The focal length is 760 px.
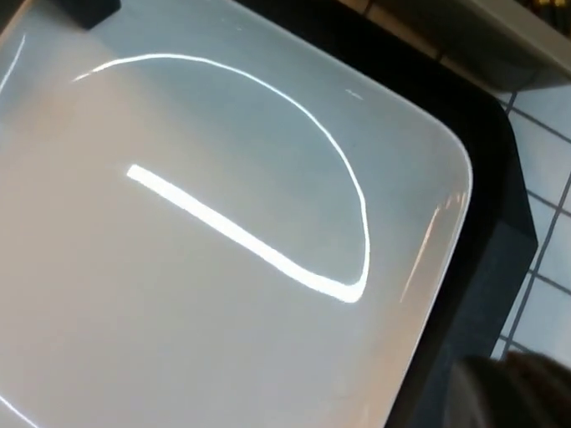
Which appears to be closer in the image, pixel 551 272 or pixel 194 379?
pixel 194 379

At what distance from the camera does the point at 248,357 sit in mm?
359

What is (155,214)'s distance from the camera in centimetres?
36.2

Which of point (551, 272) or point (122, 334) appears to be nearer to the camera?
point (122, 334)

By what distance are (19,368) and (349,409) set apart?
0.154 m

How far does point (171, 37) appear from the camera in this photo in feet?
1.245

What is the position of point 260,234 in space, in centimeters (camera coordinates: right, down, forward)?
(-1.2, 1.0, 37.4)

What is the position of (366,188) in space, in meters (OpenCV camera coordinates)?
(0.041, -0.013, 0.393)

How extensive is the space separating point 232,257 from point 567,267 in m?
0.194

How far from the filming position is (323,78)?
1.301ft

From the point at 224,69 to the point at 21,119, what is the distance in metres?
0.104

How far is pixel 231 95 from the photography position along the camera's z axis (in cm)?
38.3

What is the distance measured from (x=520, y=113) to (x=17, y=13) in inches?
11.02

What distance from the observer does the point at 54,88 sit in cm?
36.0

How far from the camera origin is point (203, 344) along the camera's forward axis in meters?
0.355

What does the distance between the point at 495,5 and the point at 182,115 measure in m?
0.152

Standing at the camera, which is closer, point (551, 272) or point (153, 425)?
point (153, 425)

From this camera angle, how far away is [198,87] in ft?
1.244

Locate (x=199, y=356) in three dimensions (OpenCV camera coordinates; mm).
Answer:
(-40, 67, 353)

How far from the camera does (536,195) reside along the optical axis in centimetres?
44.0

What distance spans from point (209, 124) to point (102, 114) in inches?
2.08
